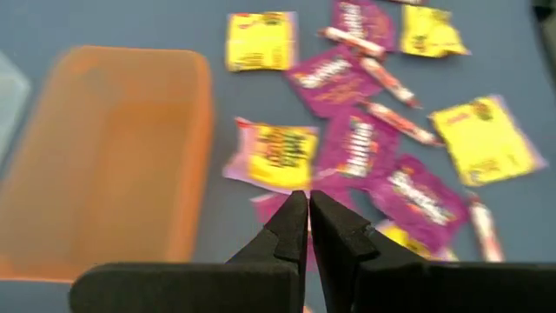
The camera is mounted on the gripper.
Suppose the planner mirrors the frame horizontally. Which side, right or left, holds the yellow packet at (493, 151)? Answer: Left.
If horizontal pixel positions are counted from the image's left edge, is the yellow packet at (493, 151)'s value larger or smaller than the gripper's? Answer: Larger.
